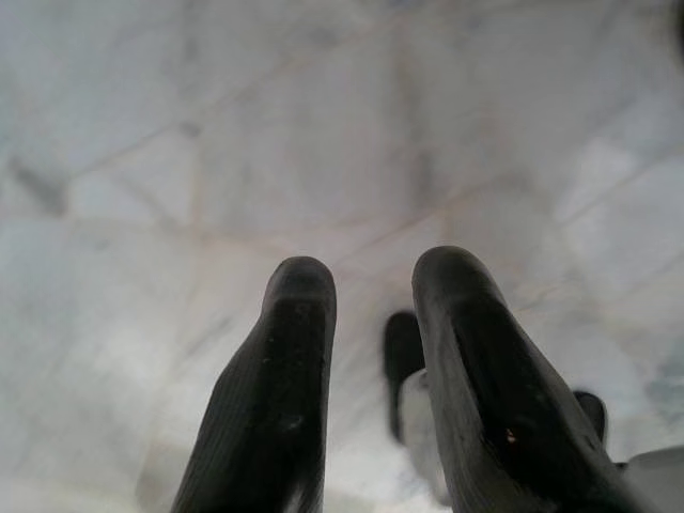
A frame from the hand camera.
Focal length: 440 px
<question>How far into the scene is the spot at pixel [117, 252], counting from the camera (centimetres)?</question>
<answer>64.7 centimetres.</answer>
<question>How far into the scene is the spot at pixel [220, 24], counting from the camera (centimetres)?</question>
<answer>75.4 centimetres.</answer>
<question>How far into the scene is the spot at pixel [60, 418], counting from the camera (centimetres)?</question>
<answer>63.5 centimetres.</answer>
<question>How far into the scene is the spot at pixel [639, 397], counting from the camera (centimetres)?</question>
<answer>64.4 centimetres.</answer>
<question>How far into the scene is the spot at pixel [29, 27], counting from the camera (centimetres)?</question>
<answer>82.5 centimetres.</answer>
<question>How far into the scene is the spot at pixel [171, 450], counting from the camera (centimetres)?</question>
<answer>63.4 centimetres.</answer>
